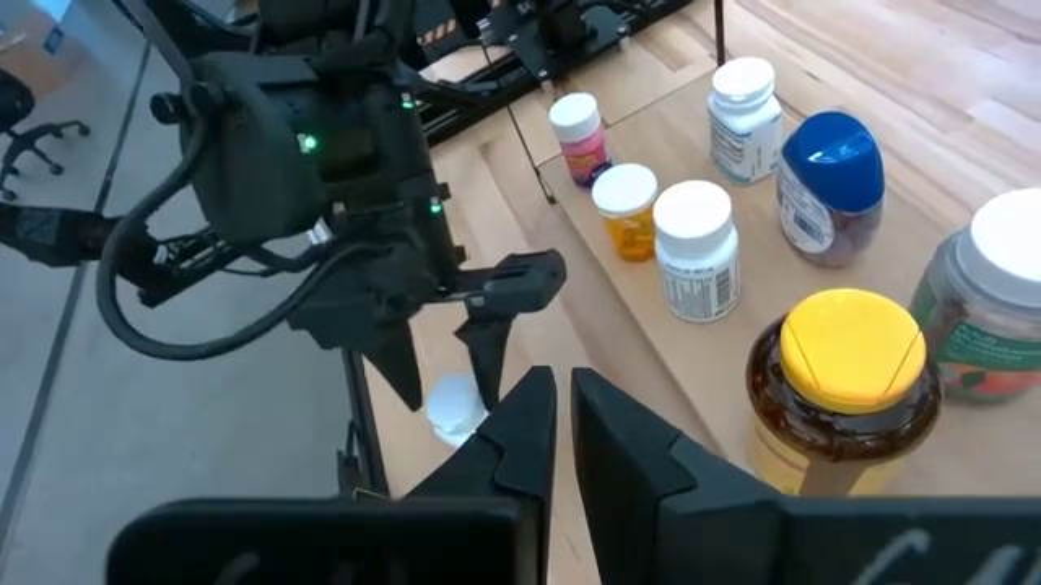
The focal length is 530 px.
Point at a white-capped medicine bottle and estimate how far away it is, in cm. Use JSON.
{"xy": [695, 233], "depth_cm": 29.5}
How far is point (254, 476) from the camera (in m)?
1.57
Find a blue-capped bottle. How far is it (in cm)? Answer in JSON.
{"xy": [833, 173], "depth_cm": 29.3}
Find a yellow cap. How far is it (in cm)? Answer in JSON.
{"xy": [851, 333], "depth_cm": 19.7}
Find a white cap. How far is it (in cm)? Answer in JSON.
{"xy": [999, 251], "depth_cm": 21.4}
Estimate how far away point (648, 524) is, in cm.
6.6
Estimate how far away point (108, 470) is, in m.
1.81
